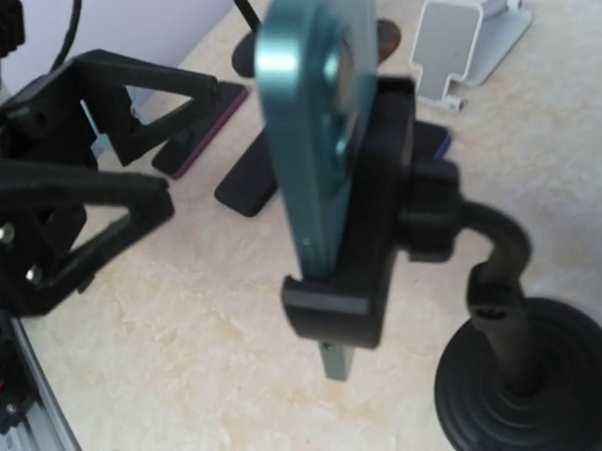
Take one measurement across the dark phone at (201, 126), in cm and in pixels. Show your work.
Physical size ~ 14.5 cm
Endpoints: (163, 172), (238, 84)
Apparent size = sqrt((238 - 163)**2 + (172 - 84)**2) = 116 px
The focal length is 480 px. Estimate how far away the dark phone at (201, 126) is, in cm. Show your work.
Distance from the camera = focal length * physical size / apparent size = 480 * 14.5 / 116 = 60.0 cm
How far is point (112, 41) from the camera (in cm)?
70.3
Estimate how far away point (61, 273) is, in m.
0.173
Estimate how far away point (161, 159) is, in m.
0.591
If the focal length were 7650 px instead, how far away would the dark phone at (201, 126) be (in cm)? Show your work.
Distance from the camera = focal length * physical size / apparent size = 7650 * 14.5 / 116 = 956.2 cm
